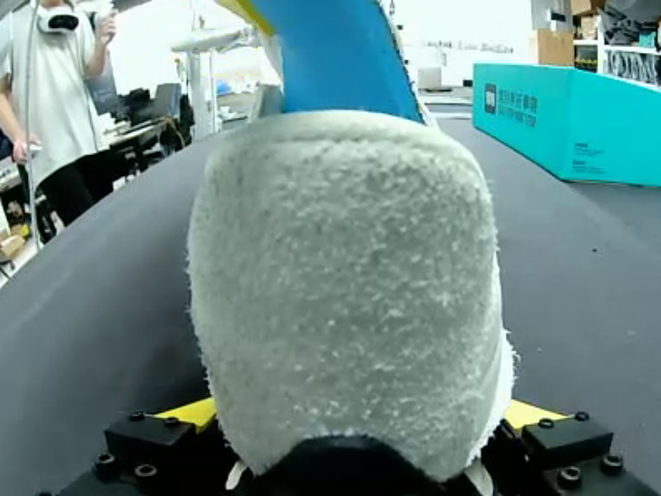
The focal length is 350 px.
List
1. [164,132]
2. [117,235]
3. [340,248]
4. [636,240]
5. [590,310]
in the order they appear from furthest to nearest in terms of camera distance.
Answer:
[164,132]
[117,235]
[636,240]
[590,310]
[340,248]

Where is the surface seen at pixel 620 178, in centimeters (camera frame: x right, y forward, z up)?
(36.9, 33.2, 9.8)

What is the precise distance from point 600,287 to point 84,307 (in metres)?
0.37

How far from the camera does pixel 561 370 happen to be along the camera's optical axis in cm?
13.0

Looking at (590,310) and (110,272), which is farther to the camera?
(110,272)

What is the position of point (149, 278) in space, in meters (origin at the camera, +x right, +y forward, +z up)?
(-0.140, 0.243, -0.021)

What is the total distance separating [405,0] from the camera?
3.58m

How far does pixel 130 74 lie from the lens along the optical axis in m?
3.46

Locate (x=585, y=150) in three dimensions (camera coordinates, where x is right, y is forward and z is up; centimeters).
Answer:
(29.8, 32.4, 12.2)

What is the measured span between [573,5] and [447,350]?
5415mm

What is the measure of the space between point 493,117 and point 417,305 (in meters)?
0.61

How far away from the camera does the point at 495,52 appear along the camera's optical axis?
334.0 centimetres

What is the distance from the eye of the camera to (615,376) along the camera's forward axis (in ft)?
0.38

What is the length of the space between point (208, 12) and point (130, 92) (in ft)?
8.22

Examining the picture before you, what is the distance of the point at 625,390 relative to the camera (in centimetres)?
10.9

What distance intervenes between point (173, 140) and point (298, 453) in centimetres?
251.4

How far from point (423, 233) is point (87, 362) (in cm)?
20.9

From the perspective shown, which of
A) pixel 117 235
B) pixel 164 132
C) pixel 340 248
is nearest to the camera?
pixel 340 248

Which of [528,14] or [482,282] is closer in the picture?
[482,282]

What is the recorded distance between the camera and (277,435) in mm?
61

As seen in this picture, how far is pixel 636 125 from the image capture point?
0.29m

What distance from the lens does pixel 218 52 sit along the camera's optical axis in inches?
69.10

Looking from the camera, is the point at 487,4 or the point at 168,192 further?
the point at 487,4
